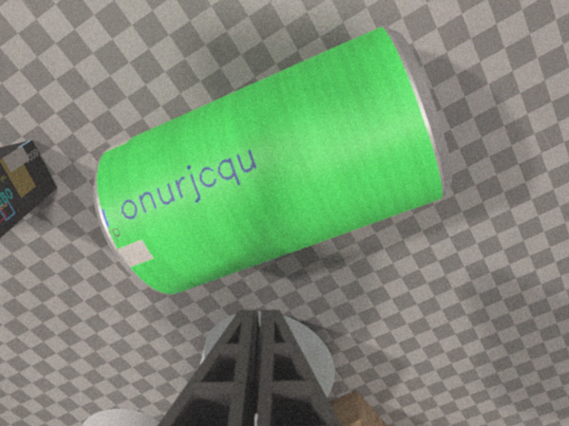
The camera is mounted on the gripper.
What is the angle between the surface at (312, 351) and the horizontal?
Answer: 90°
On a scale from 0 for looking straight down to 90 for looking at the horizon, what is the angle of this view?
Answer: 28°
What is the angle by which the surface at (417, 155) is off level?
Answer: 4°
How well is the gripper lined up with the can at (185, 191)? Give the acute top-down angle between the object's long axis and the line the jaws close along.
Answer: 23°
